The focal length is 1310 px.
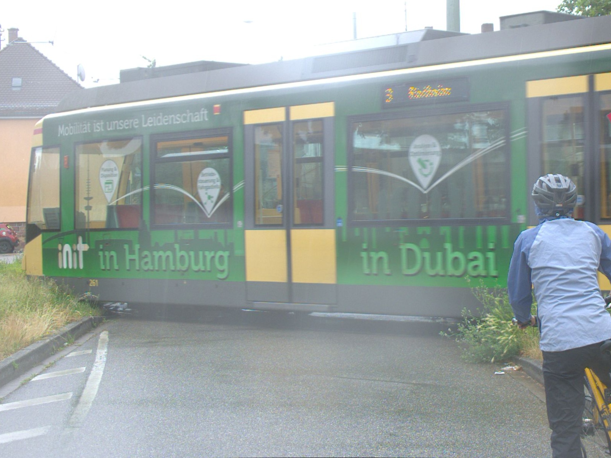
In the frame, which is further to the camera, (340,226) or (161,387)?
(340,226)

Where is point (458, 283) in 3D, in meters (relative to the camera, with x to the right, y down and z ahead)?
(1.63, 0.58, 13.98)

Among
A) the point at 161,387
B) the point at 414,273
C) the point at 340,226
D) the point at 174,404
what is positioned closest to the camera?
the point at 174,404

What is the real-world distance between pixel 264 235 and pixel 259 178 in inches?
29.1

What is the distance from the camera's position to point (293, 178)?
16.7 m

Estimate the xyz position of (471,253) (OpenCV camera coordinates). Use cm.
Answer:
(175, 26, 1384)

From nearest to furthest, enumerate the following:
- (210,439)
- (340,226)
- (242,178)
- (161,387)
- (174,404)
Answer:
1. (210,439)
2. (174,404)
3. (161,387)
4. (340,226)
5. (242,178)

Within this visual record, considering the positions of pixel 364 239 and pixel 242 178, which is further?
pixel 242 178

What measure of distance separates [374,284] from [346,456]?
22.3 feet

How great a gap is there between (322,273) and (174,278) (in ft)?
9.08

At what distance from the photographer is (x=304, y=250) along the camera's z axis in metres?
15.7

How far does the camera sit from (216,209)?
16.8m

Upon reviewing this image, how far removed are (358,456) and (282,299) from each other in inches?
314

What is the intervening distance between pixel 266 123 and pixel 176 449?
818 centimetres

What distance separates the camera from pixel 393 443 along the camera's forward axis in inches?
331

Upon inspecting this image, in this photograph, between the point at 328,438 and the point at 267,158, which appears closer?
the point at 328,438

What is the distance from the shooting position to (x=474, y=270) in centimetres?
1378

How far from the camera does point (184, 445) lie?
27.7ft

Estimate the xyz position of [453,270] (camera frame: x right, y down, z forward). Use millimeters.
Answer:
(1585, 441, 14007)

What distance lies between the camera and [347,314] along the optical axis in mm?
15118

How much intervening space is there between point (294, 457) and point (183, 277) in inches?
373

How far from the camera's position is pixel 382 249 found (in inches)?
579

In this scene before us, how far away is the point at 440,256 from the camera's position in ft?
46.2
